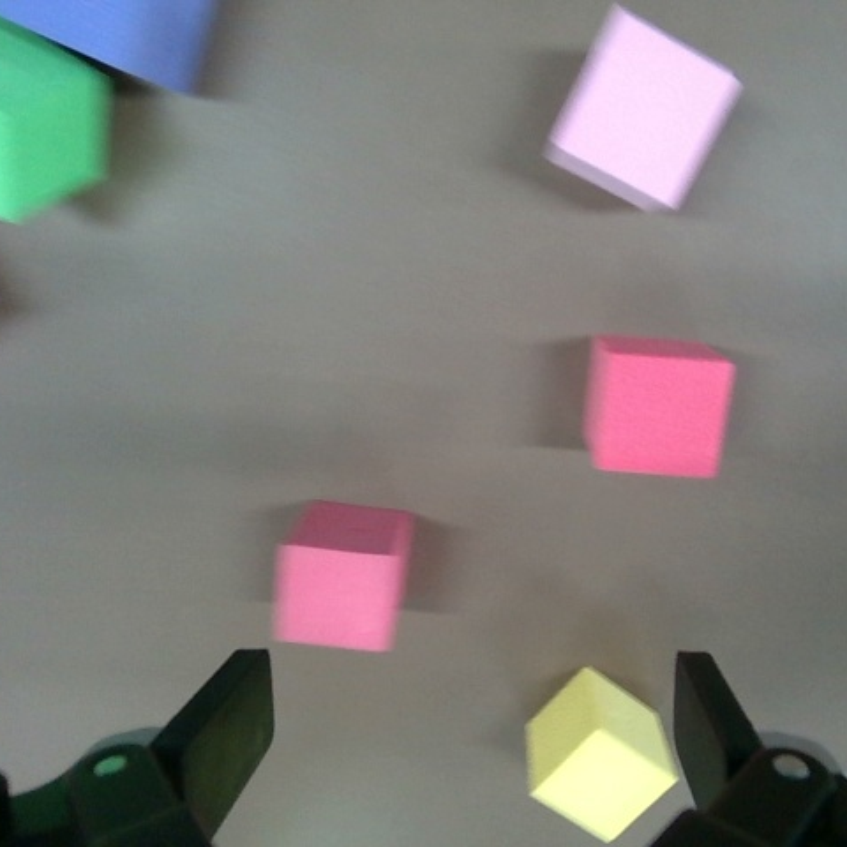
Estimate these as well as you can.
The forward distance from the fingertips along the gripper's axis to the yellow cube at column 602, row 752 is 220 mm.
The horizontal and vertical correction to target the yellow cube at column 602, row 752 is 61 mm right and 145 mm down.
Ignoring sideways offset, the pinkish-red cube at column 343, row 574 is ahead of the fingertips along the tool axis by 195 mm.
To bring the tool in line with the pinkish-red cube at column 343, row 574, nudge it left.
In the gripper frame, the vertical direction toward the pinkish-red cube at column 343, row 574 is down.
